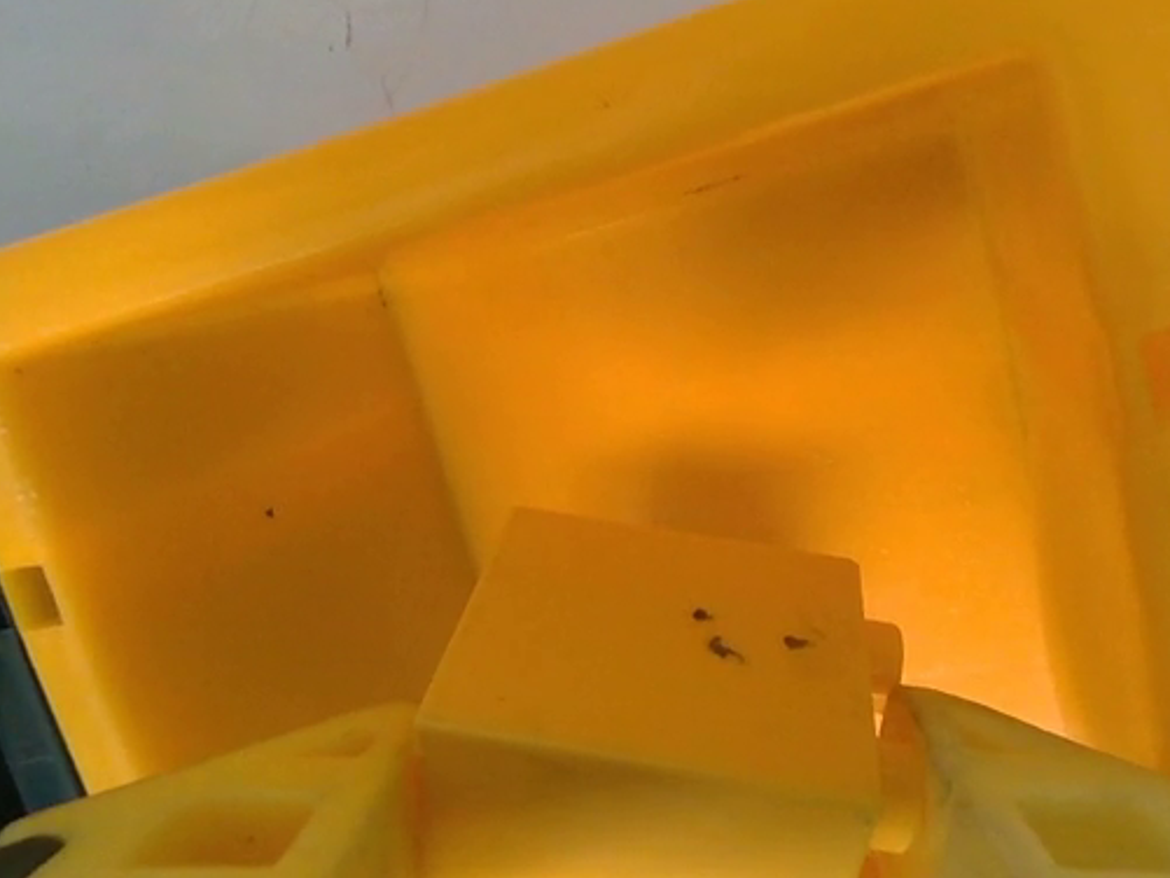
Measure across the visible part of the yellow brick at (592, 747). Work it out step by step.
Actual size ~ 3.9 cm
Edge pixels: (418, 721), (882, 791)
Size in pixels = sqrt((882 - 418)**2 + (791 - 721)**2) = 469 px
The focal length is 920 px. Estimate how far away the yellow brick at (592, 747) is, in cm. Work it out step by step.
Depth = focal length * actual size / size in pixels = 920 * 3.9 / 469 = 7.7 cm
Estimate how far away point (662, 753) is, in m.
0.077
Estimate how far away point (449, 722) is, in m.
0.077
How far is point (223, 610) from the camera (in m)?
0.116
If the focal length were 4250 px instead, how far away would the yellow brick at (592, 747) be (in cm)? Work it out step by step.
Depth = focal length * actual size / size in pixels = 4250 * 3.9 / 469 = 35.3 cm
